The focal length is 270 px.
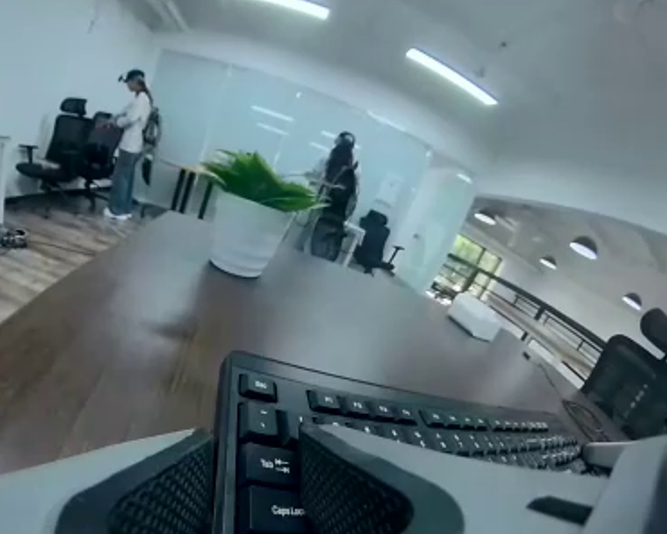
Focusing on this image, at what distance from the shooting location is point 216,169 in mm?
278

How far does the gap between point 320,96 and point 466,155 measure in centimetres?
244.7

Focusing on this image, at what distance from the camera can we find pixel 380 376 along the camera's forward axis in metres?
0.259

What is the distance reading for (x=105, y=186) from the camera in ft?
9.280

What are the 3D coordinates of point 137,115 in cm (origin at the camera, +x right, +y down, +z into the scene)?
(-177.7, -155.7, 202.2)

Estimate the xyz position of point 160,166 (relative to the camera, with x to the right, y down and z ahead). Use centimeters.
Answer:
(-230.8, -149.4, 318.9)

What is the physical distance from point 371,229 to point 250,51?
9.972ft

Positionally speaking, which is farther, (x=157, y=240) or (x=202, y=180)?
(x=202, y=180)

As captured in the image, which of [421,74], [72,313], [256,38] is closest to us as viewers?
[72,313]

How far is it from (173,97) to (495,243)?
712.6cm

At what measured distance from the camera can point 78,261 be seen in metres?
1.279

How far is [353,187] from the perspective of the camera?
2433mm

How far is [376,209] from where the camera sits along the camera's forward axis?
13.791 ft

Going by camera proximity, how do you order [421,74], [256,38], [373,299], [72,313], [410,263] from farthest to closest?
[410,263] → [421,74] → [256,38] → [373,299] → [72,313]

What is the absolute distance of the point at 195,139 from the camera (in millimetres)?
3327

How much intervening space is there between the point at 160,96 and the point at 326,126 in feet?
7.921

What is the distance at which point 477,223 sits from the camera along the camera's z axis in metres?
6.278

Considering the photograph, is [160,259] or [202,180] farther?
[202,180]

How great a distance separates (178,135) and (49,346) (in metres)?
4.183

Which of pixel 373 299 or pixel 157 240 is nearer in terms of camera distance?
pixel 157 240

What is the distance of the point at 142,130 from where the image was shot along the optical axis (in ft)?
7.033

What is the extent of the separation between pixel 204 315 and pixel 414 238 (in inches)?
192.35

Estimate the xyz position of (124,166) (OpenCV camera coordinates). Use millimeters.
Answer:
(-2017, -1099, 2142)
